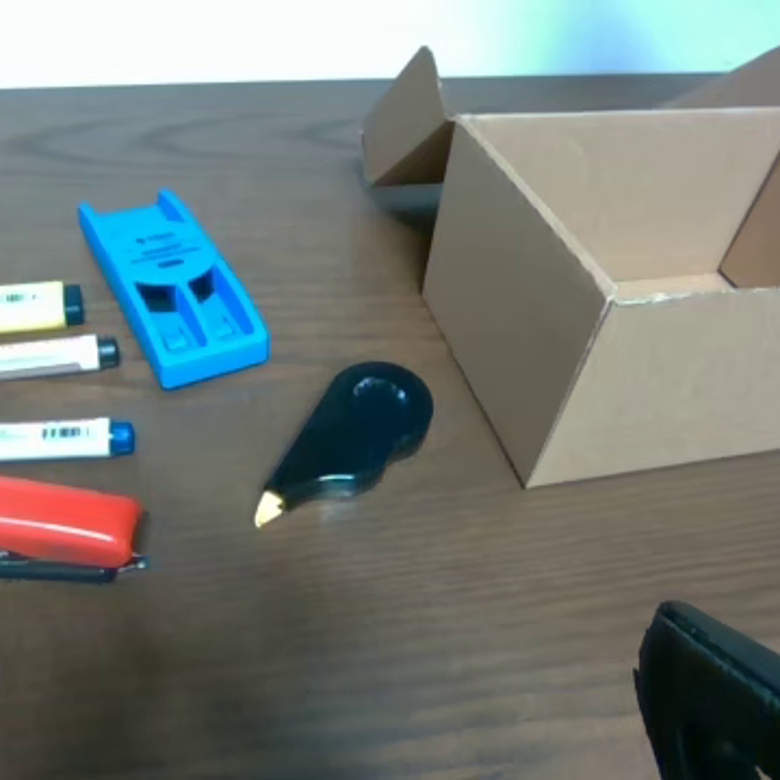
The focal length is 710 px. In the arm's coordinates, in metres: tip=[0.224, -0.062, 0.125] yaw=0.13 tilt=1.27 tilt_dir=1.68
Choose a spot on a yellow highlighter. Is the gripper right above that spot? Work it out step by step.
Yellow highlighter: pixel (42, 304)
Going straight down, the gripper lands: below the image
Gap right in the image ~ -0.119 m
Gap up in the image ~ 0.223 m
Image right, in the arm's axes = (cos(yaw), sin(yaw)) = (cos(0.13), sin(0.13)) = (0.992, 0.130)
Image up, in the arm's axes = (-sin(yaw), cos(yaw)) = (-0.130, 0.992)
Move = gap right * image right + gap up * image up = -0.119 * (0.992, 0.130) + 0.223 * (-0.130, 0.992) = (-0.147, 0.206) m
New position = tip + move = (0.224, -0.062) + (-0.147, 0.206) = (0.077, 0.144) m
Distance to move = sqrt((-0.147)**2 + 0.206**2) = 0.253 m
Lined up (within 0.02 m)? 0.253 >= 0.02, so no
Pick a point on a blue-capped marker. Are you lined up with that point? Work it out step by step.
Blue-capped marker: pixel (100, 436)
Going straight down, the gripper lands: below the image
Gap right in the image ~ -0.075 m
Gap up in the image ~ 0.144 m
Image right, in the arm's axes = (cos(yaw), sin(yaw)) = (cos(0.13), sin(0.13)) = (0.992, 0.130)
Image up, in the arm's axes = (-sin(yaw), cos(yaw)) = (-0.130, 0.992)
Move = gap right * image right + gap up * image up = -0.075 * (0.992, 0.130) + 0.144 * (-0.130, 0.992) = (-0.093, 0.133) m
New position = tip + move = (0.224, -0.062) + (-0.093, 0.133) = (0.131, 0.071) m
Distance to move = sqrt((-0.093)**2 + 0.133**2) = 0.162 m
Lined up (within 0.02 m)? 0.162 >= 0.02, so no
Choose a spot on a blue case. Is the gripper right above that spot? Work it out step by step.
Blue case: pixel (183, 295)
Going straight down, the gripper lands: below the image
Gap right in the image ~ -0.052 m
Gap up in the image ~ 0.225 m
Image right, in the arm's axes = (cos(yaw), sin(yaw)) = (cos(0.13), sin(0.13)) = (0.992, 0.130)
Image up, in the arm's axes = (-sin(yaw), cos(yaw)) = (-0.130, 0.992)
Move = gap right * image right + gap up * image up = -0.052 * (0.992, 0.130) + 0.225 * (-0.130, 0.992) = (-0.081, 0.216) m
New position = tip + move = (0.224, -0.062) + (-0.081, 0.216) = (0.143, 0.154) m
Distance to move = sqrt((-0.081)**2 + 0.216**2) = 0.231 m
Lined up (within 0.02 m)? 0.231 >= 0.02, so no
